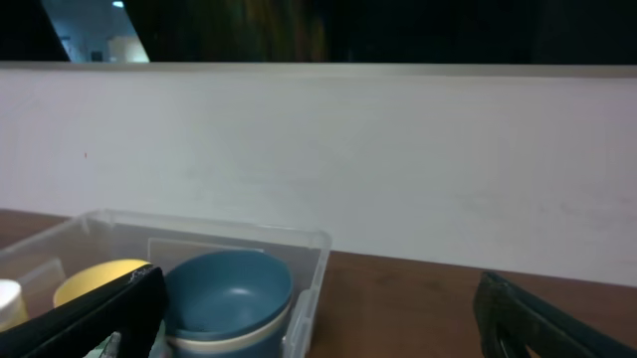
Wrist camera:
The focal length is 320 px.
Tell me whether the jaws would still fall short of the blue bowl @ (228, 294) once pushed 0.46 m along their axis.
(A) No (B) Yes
A
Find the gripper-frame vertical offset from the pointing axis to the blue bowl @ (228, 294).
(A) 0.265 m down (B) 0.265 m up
A
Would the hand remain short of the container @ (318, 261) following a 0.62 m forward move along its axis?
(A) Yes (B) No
B
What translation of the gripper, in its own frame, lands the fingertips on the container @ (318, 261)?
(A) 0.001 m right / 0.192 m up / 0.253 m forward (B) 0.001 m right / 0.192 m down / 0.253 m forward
B
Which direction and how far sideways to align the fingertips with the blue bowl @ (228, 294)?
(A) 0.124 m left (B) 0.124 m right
A
